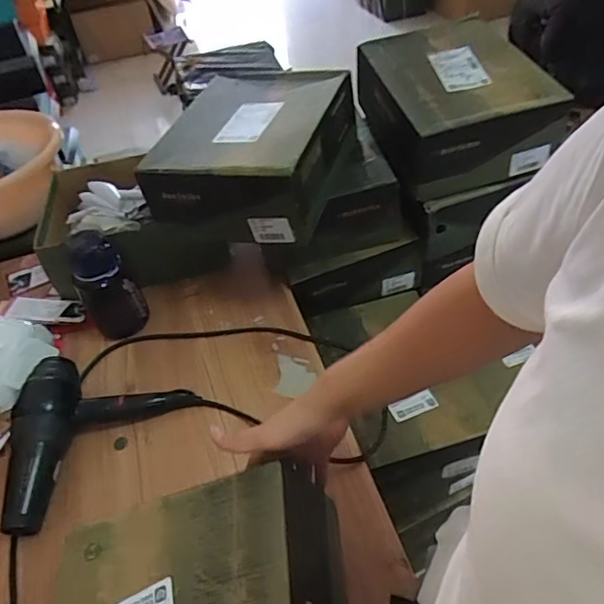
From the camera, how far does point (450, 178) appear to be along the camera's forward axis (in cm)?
86.9

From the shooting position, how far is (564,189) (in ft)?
0.870

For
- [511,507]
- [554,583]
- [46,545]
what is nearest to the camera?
[554,583]

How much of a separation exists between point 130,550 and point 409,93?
77.5 centimetres

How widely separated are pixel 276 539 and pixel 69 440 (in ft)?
1.393

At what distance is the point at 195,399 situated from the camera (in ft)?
2.613

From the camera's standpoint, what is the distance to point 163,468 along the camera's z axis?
28.96 inches

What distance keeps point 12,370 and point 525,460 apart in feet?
2.604

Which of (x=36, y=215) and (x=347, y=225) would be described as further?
(x=36, y=215)

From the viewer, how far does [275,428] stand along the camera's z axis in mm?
490

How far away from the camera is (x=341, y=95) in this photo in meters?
0.856

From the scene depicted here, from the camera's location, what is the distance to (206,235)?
0.824 metres

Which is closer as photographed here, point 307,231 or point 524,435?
point 524,435

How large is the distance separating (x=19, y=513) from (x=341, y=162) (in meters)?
0.704

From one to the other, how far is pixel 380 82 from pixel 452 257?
34.9 cm

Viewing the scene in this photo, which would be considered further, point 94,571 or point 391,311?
point 391,311

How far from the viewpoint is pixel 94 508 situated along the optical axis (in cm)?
70.7

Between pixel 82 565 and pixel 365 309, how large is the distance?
648 millimetres

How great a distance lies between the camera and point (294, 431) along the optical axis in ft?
1.597

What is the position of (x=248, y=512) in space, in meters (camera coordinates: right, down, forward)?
(-0.047, 0.185, 0.465)

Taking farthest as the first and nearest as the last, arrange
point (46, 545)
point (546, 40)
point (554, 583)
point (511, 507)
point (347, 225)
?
1. point (546, 40)
2. point (347, 225)
3. point (46, 545)
4. point (511, 507)
5. point (554, 583)

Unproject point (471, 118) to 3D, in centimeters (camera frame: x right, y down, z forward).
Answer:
(26.1, -28.2, 81.5)

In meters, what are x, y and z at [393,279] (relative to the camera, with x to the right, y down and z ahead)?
(0.174, -0.043, 1.010)
